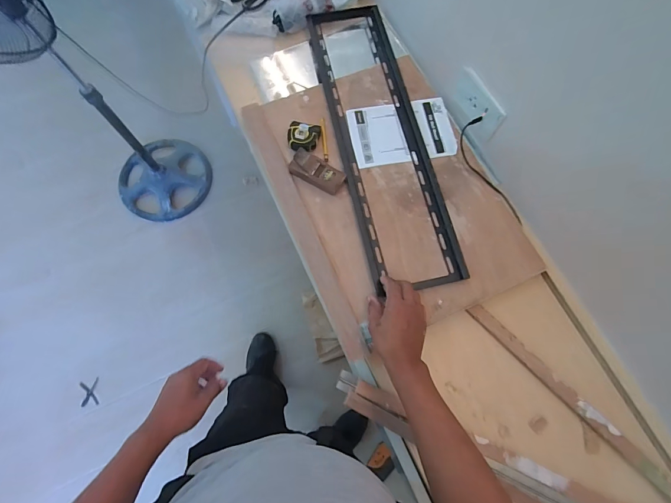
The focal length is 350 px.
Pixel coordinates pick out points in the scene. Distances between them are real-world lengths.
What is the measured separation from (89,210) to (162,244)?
1.171 feet

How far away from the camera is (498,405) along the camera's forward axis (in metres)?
0.58

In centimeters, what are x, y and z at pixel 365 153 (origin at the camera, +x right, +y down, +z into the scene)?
(6.0, -19.4, 68.4)

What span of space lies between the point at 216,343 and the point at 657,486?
134.8cm

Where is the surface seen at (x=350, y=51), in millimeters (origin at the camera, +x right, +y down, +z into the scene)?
(33, -452, 776)

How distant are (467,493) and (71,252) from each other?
170.7 centimetres

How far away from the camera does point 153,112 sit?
1.46 m

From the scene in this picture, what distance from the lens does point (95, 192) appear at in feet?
5.03

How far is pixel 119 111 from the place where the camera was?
141.9 cm

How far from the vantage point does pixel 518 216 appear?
65.1 cm

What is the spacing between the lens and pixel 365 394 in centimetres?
57.9

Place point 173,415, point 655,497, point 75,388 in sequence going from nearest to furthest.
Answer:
point 173,415
point 655,497
point 75,388

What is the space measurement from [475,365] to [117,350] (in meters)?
1.39

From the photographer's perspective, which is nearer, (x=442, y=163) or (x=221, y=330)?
(x=442, y=163)

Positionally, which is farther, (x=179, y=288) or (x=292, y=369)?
(x=179, y=288)

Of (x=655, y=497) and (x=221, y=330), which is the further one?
(x=221, y=330)

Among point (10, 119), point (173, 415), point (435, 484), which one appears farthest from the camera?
point (10, 119)

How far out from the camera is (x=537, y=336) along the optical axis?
0.62 metres

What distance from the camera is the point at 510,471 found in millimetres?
549

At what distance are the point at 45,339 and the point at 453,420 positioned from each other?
160.7 centimetres

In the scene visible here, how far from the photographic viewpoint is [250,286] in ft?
4.94

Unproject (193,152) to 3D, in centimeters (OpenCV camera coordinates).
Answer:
(-64.0, -44.5, 154.7)

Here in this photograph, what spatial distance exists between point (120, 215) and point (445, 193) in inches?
56.80
